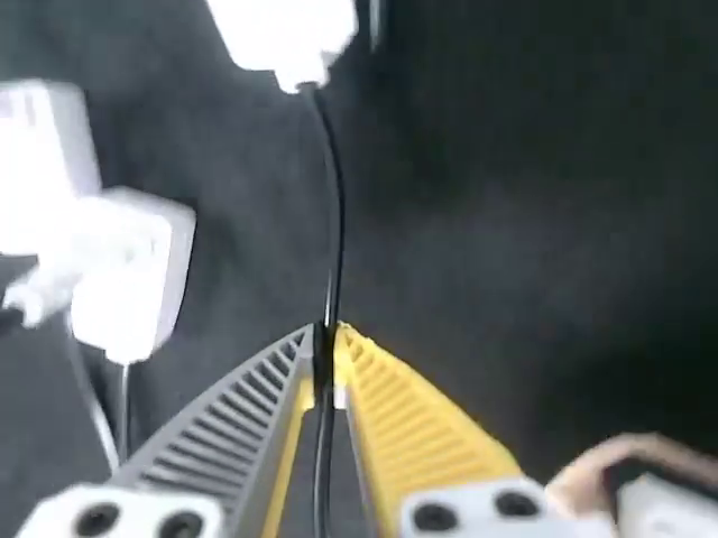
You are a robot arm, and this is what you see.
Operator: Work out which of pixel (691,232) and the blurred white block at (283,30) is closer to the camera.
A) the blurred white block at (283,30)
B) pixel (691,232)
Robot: A
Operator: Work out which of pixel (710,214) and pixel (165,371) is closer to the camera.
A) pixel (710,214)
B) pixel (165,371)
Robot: A
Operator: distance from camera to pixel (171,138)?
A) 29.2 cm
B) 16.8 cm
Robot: B
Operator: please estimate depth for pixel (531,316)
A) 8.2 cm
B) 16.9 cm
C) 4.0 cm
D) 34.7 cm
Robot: B
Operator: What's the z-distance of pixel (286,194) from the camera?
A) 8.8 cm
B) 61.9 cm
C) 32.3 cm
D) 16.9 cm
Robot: D
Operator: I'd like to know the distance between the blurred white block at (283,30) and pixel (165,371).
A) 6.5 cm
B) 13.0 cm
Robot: B
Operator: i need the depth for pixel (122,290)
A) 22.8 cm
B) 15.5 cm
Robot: B
